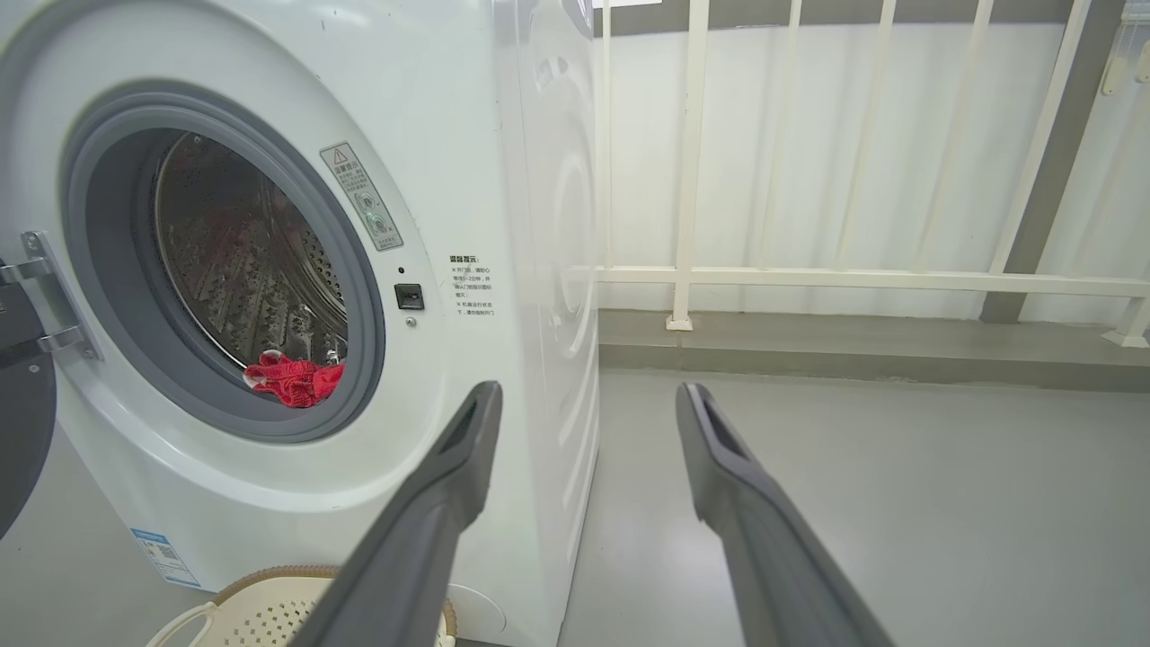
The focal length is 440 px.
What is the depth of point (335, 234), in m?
0.34
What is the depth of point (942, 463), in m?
0.81
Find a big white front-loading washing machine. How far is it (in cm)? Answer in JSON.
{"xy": [297, 167], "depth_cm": 32.4}
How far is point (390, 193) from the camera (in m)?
0.32
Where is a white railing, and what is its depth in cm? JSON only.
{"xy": [685, 275], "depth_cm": 119.7}
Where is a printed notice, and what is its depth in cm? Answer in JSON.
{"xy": [473, 288], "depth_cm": 32.2}
